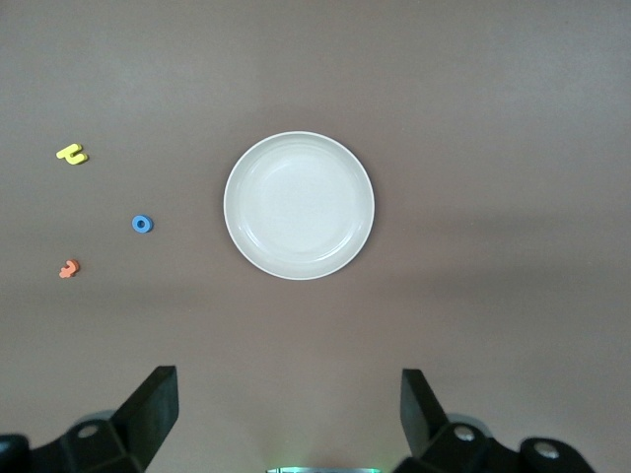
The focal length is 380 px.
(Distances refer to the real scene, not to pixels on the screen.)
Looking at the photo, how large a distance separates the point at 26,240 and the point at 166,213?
21.8 cm

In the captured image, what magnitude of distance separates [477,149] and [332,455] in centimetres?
53.3

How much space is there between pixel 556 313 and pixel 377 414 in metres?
0.312

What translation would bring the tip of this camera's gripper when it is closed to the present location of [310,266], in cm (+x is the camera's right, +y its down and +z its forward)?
(0.0, -2.0, 37.1)

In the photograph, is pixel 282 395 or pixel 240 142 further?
pixel 282 395

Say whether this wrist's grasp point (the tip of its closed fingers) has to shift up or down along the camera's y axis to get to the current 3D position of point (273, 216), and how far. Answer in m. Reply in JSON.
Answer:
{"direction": "up", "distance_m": 0.090}

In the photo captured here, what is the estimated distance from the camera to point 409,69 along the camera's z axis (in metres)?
0.477

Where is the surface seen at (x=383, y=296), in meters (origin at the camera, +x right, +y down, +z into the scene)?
(0.095, 0.085, 0.556)

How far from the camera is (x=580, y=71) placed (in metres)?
0.471

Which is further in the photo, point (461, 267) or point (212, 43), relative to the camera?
point (461, 267)

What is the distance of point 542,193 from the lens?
511mm

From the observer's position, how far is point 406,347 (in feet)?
1.892

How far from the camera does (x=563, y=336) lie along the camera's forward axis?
22.17 inches

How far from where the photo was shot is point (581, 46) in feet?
1.524

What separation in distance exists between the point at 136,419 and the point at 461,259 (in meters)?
0.496

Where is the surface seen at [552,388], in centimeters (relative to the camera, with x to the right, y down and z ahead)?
(36.4, 23.4, 58.7)

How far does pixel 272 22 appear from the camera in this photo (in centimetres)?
46.8

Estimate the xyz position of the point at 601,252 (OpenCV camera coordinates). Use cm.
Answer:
(39.7, 2.1, 52.9)

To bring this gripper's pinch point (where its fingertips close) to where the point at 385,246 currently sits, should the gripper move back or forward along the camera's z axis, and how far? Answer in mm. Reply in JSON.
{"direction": "forward", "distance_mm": 373}

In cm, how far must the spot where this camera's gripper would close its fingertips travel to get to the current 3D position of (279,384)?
47.3

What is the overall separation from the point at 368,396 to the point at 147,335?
35.8 centimetres

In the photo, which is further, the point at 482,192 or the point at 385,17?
the point at 482,192

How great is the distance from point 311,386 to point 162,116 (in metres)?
0.452

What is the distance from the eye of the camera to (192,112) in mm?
498

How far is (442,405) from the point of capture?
1.974 feet
